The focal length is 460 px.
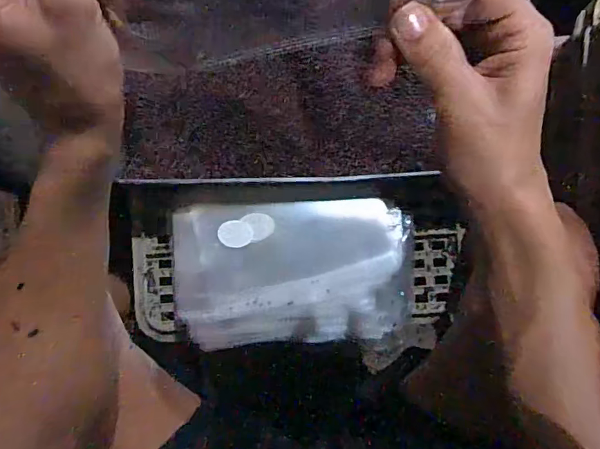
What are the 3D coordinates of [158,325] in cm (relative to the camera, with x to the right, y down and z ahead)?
(-16.7, 12.0, 54.8)

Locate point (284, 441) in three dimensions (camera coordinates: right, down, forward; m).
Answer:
(-0.015, 0.210, 0.447)

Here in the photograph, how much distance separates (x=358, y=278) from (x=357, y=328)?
55 millimetres

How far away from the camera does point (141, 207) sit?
561 millimetres

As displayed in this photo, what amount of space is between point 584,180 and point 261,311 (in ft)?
1.262

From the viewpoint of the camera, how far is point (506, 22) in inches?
8.70

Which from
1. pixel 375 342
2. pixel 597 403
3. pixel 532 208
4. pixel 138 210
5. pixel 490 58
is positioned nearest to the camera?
pixel 490 58

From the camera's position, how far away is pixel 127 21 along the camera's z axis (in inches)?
20.37

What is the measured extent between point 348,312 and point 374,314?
28 mm

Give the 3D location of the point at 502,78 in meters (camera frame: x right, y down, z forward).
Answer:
(0.100, -0.072, 0.230)

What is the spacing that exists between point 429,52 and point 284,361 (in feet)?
1.184

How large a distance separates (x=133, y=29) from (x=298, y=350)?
0.406 m

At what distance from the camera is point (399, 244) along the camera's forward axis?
1.695 feet

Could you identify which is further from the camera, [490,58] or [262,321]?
[262,321]

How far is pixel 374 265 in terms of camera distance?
521mm

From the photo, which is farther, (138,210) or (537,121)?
(138,210)

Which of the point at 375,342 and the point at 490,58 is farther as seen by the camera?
the point at 375,342

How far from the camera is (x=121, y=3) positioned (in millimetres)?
504

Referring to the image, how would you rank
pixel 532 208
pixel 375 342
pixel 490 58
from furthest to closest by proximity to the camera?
1. pixel 375 342
2. pixel 532 208
3. pixel 490 58

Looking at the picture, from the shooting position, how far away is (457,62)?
225 millimetres

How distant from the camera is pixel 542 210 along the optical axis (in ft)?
0.856

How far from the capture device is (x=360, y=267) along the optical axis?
1.724 feet

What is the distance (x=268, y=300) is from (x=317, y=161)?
0.167 meters
